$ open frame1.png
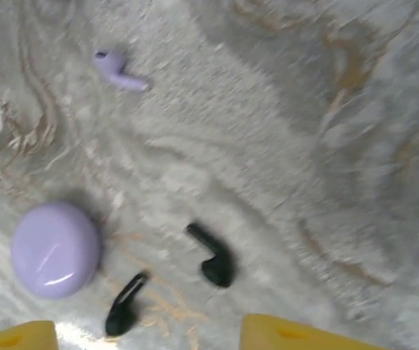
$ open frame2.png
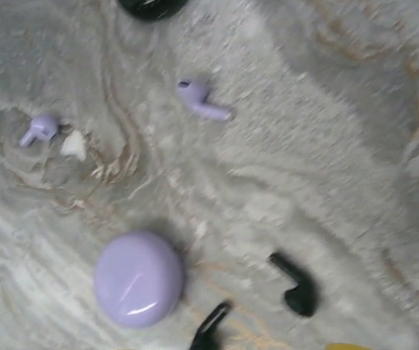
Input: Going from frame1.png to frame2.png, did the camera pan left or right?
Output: left
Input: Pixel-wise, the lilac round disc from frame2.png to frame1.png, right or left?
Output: left
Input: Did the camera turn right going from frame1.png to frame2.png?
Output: no
